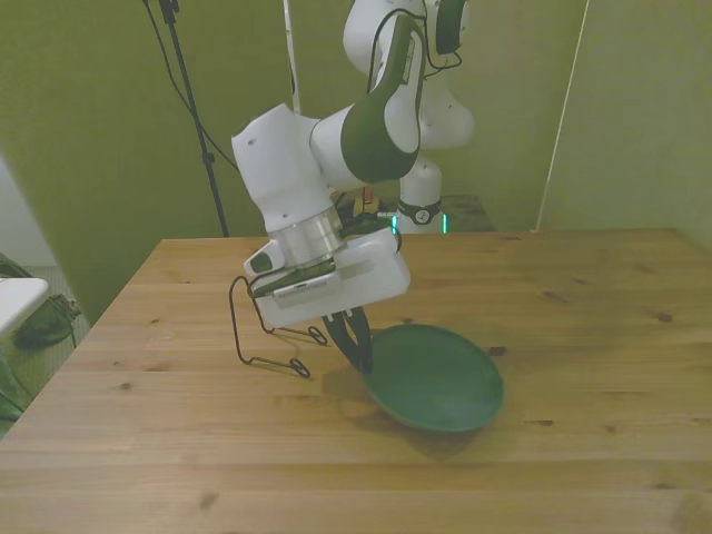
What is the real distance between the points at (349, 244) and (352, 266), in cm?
2.7
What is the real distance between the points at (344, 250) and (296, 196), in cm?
8.3
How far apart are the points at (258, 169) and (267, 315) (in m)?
0.193
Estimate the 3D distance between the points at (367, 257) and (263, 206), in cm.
13.2
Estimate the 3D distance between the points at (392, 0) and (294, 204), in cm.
33.8
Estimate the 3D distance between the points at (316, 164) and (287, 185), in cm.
4.9
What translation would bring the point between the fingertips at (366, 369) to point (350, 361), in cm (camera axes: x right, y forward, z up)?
-2.1, -1.2, 1.4
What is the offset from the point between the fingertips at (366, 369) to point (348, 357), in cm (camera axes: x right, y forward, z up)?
-2.3, -1.3, 1.9
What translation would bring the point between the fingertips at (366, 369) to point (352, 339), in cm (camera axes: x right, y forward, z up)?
-1.9, -2.4, 4.4
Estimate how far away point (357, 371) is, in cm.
56.3
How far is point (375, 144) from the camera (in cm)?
45.5
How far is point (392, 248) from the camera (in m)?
0.492
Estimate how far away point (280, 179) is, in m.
0.465
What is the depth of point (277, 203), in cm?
47.6
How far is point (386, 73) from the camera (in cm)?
49.3
